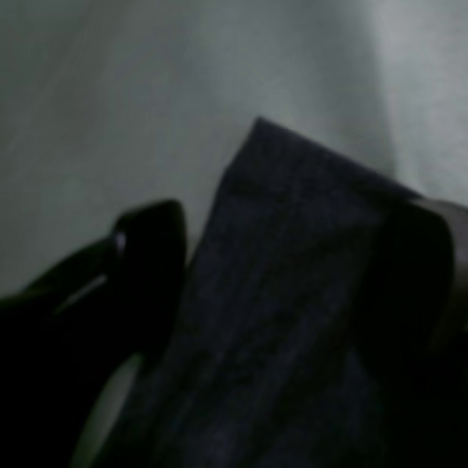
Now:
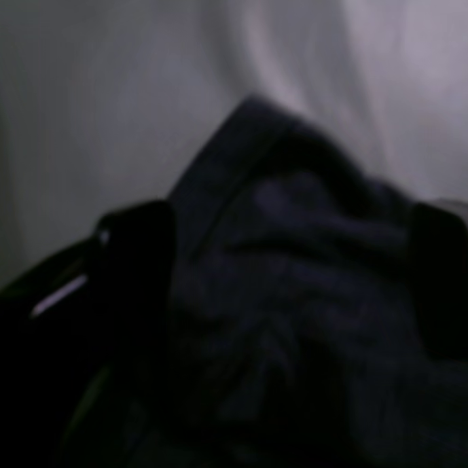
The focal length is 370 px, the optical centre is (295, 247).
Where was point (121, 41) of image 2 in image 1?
[16, 222]
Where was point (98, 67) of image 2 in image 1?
out of view
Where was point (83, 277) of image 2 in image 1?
on the gripper
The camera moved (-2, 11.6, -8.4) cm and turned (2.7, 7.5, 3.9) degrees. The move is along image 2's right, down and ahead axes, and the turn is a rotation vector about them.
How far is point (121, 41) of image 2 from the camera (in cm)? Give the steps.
Match in image 1: (16, 222)
Lens distortion: small
Without the rotation = (16, 222) rotated by (-2.7, -7.5, -3.9) degrees = (-69, 261)
Shift in y = 261 - 41 = 220 px
Pixels from centre = 261 - 247 = 14 px
Depth = (focal length * move down - pixels from centre * move ahead) / shift = (370 * 11.6 - 14 * (-8.4)) / 220 = (4292 - (-117.6)) / 220 = 4409.6 / 220 = 20.0 cm
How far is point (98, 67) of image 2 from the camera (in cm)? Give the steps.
Match in image 1: out of view, so can't triangulate
Depth by eye ≈ 19.5 cm
